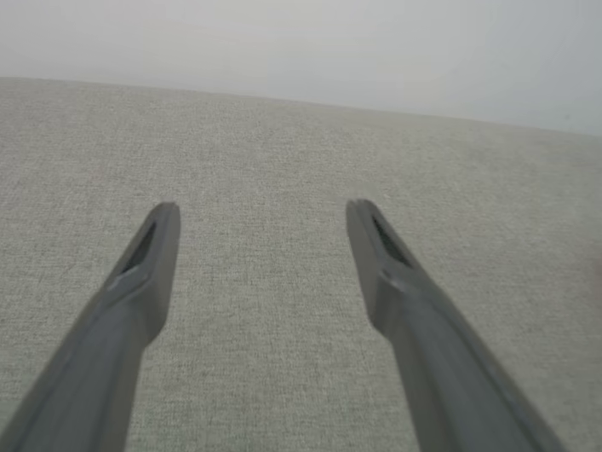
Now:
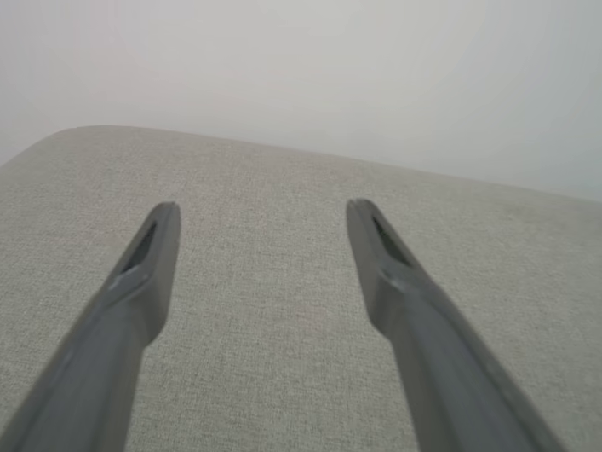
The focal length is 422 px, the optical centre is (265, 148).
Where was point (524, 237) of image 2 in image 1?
[494, 192]
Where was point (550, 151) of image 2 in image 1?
[499, 74]
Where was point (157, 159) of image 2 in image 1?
[5, 127]
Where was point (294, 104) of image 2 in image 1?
[206, 34]
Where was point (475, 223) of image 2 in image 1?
[436, 179]
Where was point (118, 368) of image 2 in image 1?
on the gripper
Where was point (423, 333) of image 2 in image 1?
on the gripper
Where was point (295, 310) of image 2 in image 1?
[198, 364]
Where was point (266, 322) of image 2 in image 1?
[152, 397]
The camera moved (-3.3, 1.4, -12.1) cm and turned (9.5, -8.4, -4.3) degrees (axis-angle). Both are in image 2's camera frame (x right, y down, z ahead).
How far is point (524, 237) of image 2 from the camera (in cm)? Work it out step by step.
In image 1: (494, 192)
Lens distortion: small
With the camera's turn undone = (494, 192) rotated by (-9.5, 8.4, 4.3) degrees = (585, 295)
Disparity in x = 585 - 524 = 61 px
Pixels from centre = 585 - 265 = 320 px
Depth = (focal length × move right - pixels from centre × move ahead) / disparity = (422 × (-3.3) - 320 × (-12.1)) / 61 = (-1392.6 - (-3872)) / 61 = 2479.4 / 61 = 40.6 cm
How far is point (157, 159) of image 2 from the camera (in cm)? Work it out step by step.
In image 1: (5, 127)
Lens distortion: small
With the camera's turn undone = (5, 127) rotated by (-9.5, 8.4, 4.3) degrees = (83, 180)
Disparity in x = 83 - 157 = -74 px
Pixels from centre = 83 - 265 = -182 px
Depth = (focal length × move right - pixels from centre × move ahead) / disparity = (422 × (-3.3) - (-182) × (-12.1)) / (-74) = (-1392.6 - 2202.2) / (-74) = -3594.8 / (-74) = 48.6 cm
